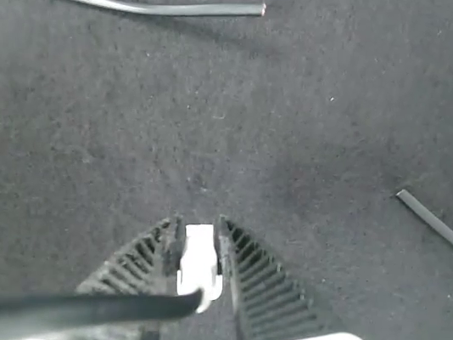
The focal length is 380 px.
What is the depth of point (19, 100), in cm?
18.2
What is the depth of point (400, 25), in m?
0.169
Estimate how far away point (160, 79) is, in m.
0.177
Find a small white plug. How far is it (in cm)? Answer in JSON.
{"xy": [198, 263], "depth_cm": 11.7}
